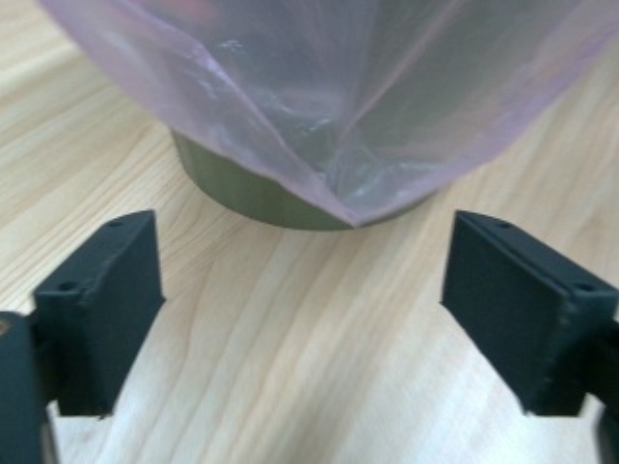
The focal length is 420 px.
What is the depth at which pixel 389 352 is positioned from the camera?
17.1 centimetres

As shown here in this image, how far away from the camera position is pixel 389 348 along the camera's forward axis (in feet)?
0.56

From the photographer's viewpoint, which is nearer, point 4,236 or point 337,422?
point 337,422

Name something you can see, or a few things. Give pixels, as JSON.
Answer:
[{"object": "bag", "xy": [345, 87]}]

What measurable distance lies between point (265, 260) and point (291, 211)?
25mm

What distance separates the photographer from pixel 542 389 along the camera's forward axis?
0.252ft

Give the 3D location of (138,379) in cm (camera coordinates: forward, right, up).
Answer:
(15.5, -6.6, -5.7)

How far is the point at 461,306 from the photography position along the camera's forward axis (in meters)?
0.10

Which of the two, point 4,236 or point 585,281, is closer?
point 585,281

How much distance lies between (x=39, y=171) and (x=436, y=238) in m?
0.21

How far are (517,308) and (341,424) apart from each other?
94mm

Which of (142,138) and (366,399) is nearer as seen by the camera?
(366,399)

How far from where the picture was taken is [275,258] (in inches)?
7.62

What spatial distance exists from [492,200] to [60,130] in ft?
0.81

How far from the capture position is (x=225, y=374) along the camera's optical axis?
15.9 centimetres

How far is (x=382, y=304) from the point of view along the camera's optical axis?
0.18 metres

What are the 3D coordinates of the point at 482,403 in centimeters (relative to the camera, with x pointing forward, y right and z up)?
(16.3, 6.4, -6.4)

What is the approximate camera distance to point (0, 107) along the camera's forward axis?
0.25 m
